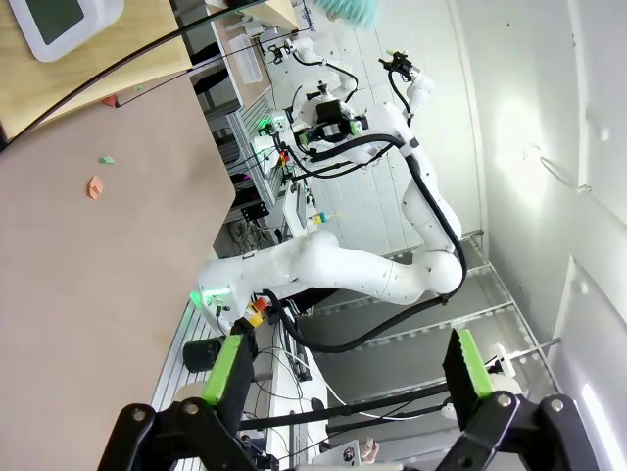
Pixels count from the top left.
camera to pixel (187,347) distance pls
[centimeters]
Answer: approx. 80.1 centimeters
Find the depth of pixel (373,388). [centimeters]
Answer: approx. 305.5 centimeters
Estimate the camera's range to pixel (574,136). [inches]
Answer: approx. 67.9 inches
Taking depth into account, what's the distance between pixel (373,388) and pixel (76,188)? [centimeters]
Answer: approx. 312.8 centimeters
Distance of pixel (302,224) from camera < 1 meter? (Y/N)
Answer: N
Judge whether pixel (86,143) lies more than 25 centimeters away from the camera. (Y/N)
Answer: Y
